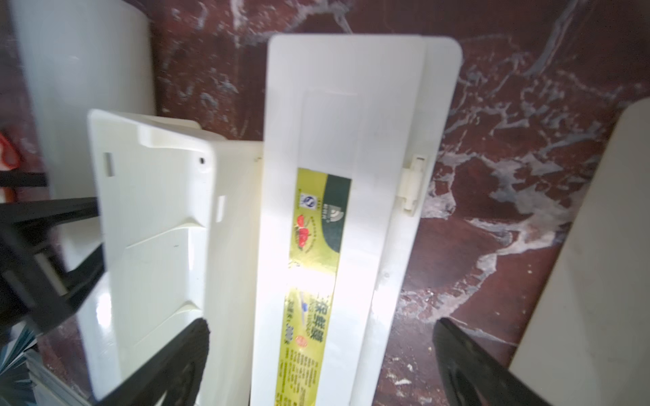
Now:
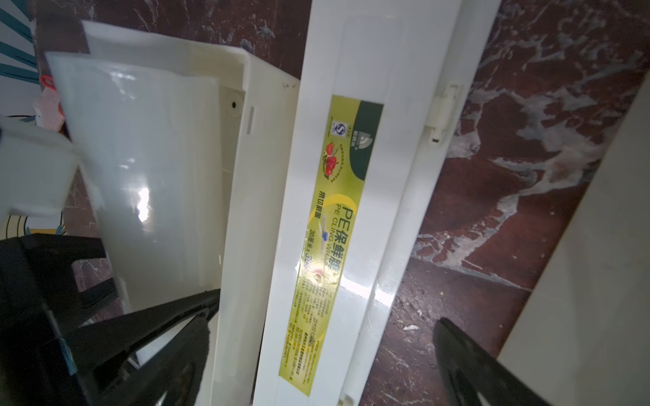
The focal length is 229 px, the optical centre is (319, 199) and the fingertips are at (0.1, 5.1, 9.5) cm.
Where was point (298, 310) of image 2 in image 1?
[284, 380]
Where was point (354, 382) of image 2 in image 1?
out of view
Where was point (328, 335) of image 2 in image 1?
[318, 401]
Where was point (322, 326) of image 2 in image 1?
[311, 396]
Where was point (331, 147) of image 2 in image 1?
[302, 219]
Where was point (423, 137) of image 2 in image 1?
[395, 207]
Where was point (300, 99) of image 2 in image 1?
[265, 171]
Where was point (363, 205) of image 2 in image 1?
[341, 276]
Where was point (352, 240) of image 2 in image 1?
[333, 310]
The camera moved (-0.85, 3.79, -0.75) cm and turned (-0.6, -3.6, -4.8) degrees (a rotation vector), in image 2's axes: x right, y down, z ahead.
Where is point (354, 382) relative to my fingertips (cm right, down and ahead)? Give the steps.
Match in image 1: out of view, so can't triangulate
Depth ≈ 17.2 cm
Right of the camera ≈ 2.6 cm
Down from the camera ≈ 12.9 cm
From the fingertips = (right, down, depth) - fingertips = (2.6, 12.9, 17.2) - (0.1, 5.1, 9.5) = (2.5, 7.8, 7.7) cm
Would the fingertips close on that exact spot? no
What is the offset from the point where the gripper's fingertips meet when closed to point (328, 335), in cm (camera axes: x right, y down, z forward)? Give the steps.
Match in image 1: (318, 401)
Lens distortion: small
With the camera's turn undone = (318, 401) rotated by (0.6, 3.6, 4.8) degrees = (316, 396)
Parallax in y = 396 - 335 = 61 px
Pixels from centre = 396 - 199 = 197 px
Depth = (focal length · move down - pixels from centre · move ahead) / parallax = (229 · 3.79 - 197 · (-0.75)) / 61 = (867.91 - (-147.75)) / 61 = 1015.66 / 61 = 16.7 cm
Right of the camera ≈ 0.6 cm
Down from the camera ≈ 9.3 cm
From the fingertips = (right, down, depth) - fingertips = (0.6, 9.3, 16.7) - (0.1, 5.1, 9.5) = (0.5, 4.2, 7.2) cm
Would the fingertips close on that exact spot? no
